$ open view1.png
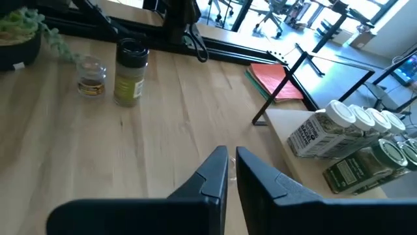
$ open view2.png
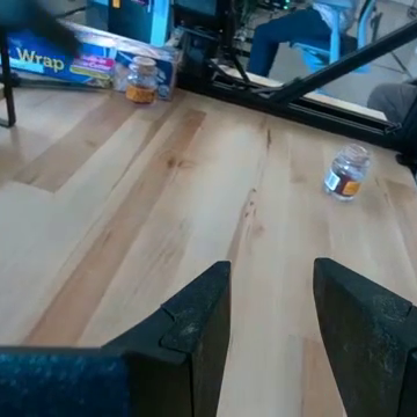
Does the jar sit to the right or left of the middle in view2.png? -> Right.
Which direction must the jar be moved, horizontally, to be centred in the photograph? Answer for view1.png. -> Left.
